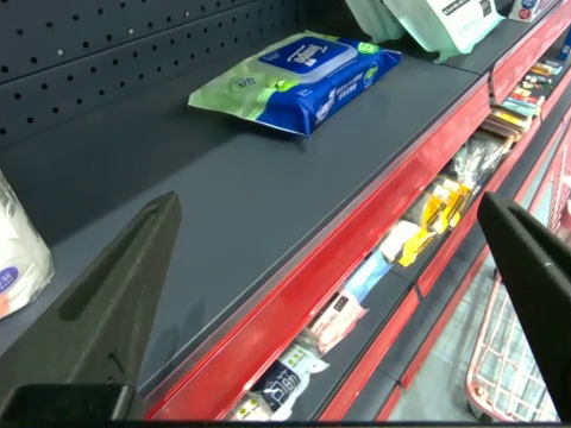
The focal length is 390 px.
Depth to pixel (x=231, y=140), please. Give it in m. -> 0.364 m
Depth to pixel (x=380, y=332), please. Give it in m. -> 0.692 m
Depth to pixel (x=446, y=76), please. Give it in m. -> 0.450 m
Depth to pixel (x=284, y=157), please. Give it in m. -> 0.342 m
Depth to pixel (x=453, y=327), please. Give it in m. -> 1.212 m
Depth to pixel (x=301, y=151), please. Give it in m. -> 0.348 m
